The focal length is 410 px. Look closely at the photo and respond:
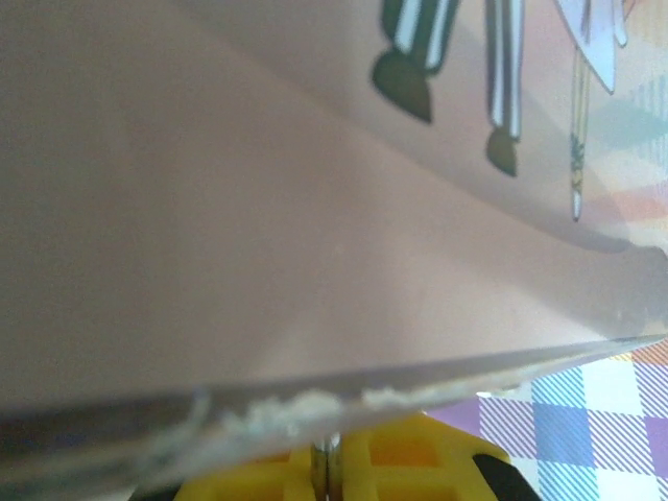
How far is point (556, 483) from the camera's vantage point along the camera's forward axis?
628 millimetres

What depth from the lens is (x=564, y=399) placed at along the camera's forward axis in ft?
2.244

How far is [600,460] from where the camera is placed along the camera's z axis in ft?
2.095

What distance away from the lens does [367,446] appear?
7.1cm

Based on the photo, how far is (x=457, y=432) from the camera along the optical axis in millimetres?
68

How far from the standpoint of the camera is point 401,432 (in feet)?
0.229

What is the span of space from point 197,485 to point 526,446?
74.4cm

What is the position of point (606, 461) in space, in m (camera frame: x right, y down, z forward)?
(0.438, 0.330, 0.637)

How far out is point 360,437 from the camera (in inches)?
2.62

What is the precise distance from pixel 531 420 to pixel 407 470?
2.410 feet

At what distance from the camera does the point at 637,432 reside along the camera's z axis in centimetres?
65.5

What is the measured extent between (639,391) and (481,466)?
82.6 cm

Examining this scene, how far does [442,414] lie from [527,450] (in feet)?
0.462

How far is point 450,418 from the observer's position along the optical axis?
682 millimetres

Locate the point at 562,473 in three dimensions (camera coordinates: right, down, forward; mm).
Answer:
(366, 347, 634)

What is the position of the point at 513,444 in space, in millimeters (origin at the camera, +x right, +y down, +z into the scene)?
(299, 311, 657)
